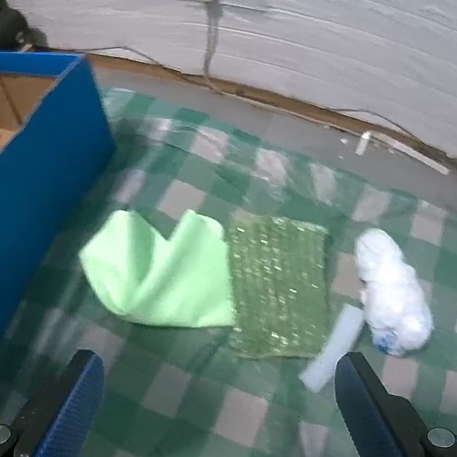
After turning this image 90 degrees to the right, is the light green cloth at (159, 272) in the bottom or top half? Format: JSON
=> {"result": "top"}
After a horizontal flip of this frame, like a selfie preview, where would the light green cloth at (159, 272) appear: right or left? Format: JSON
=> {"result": "right"}
